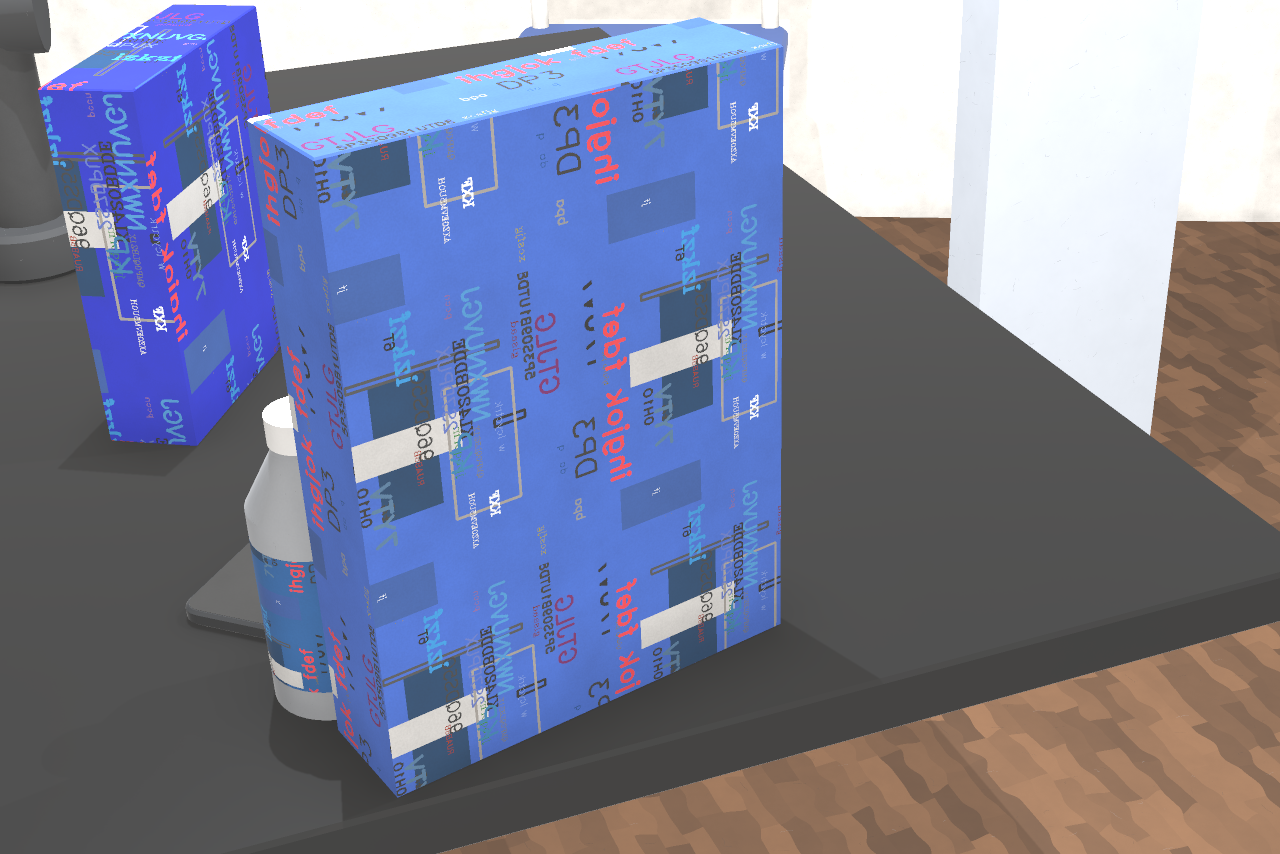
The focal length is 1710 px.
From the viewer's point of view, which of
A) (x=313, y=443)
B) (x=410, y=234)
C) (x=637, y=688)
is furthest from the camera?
(x=637, y=688)

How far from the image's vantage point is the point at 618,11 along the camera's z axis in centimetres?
314.4

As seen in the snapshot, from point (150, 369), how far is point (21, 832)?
0.325 meters

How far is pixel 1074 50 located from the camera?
188.9 cm

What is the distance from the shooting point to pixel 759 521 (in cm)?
75.8

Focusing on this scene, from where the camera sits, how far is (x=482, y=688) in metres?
0.700

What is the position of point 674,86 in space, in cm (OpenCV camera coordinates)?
(1.3, -12.7, 64.0)

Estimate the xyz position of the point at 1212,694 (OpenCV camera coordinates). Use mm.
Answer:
(655, 306, 1958)

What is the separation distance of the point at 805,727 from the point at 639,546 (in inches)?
4.45

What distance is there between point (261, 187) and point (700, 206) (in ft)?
0.554

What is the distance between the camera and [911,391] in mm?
994

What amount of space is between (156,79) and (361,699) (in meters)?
0.377

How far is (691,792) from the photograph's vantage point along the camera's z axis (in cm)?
184.1

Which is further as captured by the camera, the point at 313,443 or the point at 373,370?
the point at 313,443

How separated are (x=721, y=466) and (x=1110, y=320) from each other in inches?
57.41

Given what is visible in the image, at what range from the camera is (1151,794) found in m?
1.813

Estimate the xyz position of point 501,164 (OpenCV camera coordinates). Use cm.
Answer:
(-4.9, -9.3, 60.9)

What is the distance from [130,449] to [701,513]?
39.0cm

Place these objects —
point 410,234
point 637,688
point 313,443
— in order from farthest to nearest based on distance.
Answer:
point 637,688
point 313,443
point 410,234

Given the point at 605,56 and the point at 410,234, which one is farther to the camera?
the point at 605,56

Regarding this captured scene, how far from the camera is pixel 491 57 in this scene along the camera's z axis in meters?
1.620

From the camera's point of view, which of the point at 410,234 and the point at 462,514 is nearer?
the point at 410,234

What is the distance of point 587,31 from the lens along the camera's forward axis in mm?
1687
